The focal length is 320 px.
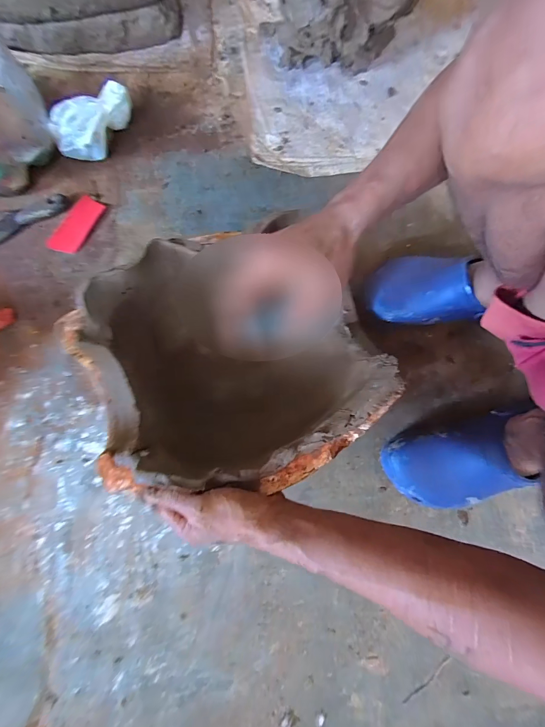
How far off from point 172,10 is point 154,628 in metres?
1.037

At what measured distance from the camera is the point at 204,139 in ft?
1.904

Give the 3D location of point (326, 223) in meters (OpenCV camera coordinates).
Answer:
(0.048, -0.123, 0.278)

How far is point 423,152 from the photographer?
26.2cm

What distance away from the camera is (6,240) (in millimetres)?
535

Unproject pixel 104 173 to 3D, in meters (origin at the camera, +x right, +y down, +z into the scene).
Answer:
(-0.299, -0.338, 0.564)

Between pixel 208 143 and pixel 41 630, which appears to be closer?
pixel 41 630

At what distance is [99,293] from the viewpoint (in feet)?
1.090

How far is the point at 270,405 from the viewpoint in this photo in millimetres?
400

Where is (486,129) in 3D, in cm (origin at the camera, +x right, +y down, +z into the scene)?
(9.2, -10.1, 13.6)

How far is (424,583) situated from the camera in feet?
0.805

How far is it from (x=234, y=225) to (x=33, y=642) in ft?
2.220

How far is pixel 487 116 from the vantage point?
0.134 m

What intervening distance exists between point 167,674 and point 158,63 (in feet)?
3.325

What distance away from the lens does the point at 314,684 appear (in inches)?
16.41

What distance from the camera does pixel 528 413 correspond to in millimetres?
395

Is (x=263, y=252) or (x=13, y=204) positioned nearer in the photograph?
(x=263, y=252)

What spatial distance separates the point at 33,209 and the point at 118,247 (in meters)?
0.158

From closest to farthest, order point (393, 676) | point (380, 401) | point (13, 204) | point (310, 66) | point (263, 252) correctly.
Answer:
1. point (263, 252)
2. point (380, 401)
3. point (393, 676)
4. point (13, 204)
5. point (310, 66)

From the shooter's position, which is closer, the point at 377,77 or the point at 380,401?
the point at 380,401

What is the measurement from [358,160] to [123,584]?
0.770 m

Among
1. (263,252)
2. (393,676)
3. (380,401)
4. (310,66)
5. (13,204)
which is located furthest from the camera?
(310,66)

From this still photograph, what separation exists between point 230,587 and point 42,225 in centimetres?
64.4
